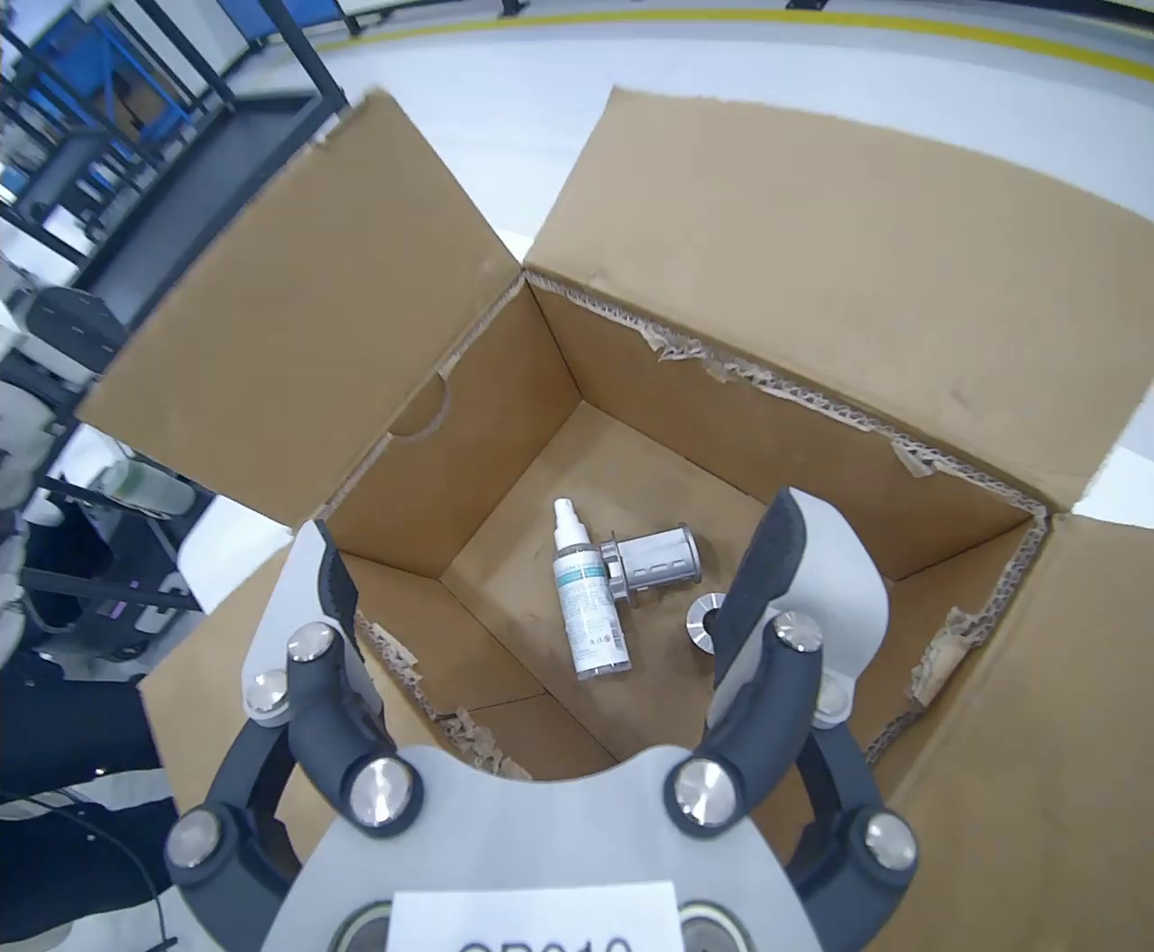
Q: How long is the white spray bottle please, in inches? Answer in a sentence.
A: At its longest, the white spray bottle measures roughly 5.3 inches.
Q: Across, is the white spray bottle bigger than 2.6 inches?
A: No
